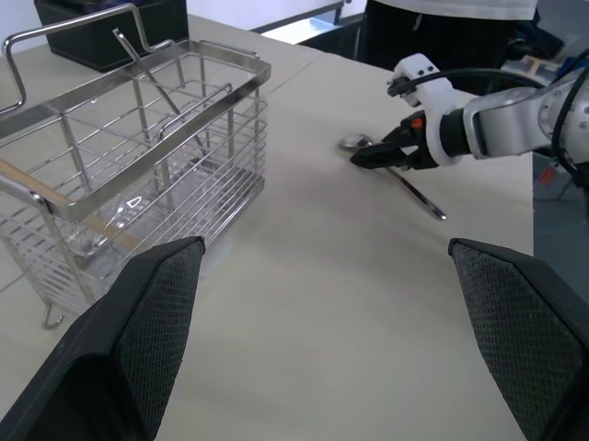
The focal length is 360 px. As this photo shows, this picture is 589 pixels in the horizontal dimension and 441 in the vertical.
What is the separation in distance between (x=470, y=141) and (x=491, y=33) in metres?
0.650

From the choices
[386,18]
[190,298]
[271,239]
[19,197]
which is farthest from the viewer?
[386,18]

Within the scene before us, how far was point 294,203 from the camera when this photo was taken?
1.254 ft

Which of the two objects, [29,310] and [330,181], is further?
[330,181]

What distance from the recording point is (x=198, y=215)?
0.309 metres

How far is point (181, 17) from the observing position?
0.651 metres

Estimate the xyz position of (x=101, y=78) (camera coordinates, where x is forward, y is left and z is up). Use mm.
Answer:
(250, 133, 98)

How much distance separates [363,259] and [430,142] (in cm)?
13.6

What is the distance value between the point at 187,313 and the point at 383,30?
94.7 centimetres

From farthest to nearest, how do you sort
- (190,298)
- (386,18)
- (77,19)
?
(386,18), (77,19), (190,298)

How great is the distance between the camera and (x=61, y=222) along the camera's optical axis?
17.9 cm

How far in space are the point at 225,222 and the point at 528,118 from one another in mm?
280

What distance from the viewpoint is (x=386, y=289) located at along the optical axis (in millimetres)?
313

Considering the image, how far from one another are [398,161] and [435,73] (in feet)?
0.310

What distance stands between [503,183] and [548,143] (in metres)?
0.154

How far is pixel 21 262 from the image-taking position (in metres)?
0.221

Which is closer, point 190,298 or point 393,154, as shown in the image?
point 190,298

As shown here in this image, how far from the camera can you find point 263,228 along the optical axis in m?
0.351

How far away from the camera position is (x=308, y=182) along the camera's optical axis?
411mm

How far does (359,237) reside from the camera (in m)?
0.356

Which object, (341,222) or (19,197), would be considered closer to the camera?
(19,197)

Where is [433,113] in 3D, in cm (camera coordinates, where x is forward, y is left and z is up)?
(35.6, -13.7, 10.5)

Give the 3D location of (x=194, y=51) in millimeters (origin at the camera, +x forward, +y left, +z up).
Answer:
(312, 86, 145)
